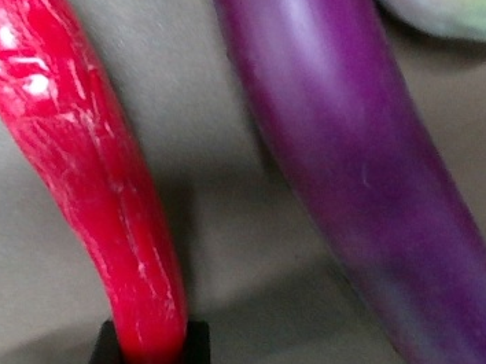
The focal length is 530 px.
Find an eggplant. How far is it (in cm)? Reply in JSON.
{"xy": [349, 140], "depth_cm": 13.1}
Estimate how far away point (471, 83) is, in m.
0.168
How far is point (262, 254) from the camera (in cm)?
16.5
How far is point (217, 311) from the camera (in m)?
0.165
